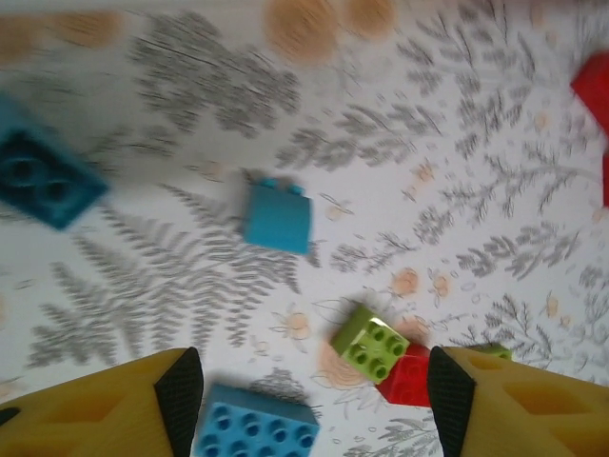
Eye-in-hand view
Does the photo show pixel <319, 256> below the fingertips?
No.
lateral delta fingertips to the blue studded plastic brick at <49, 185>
Maybe 11.6 centimeters to the left.
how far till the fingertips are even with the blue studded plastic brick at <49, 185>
8.4 centimeters or so.
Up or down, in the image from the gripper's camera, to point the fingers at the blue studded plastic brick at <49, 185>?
Nudge it up.
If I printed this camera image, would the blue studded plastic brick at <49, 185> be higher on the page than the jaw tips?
Yes.
